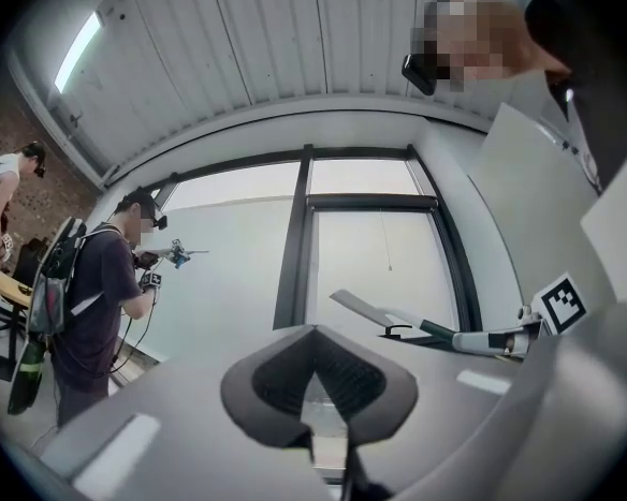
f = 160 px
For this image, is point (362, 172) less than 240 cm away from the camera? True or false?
true
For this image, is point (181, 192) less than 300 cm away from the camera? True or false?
true
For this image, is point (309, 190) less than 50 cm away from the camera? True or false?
false
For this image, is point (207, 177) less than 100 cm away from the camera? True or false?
false
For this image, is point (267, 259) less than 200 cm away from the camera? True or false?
true
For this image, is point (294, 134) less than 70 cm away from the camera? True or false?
false
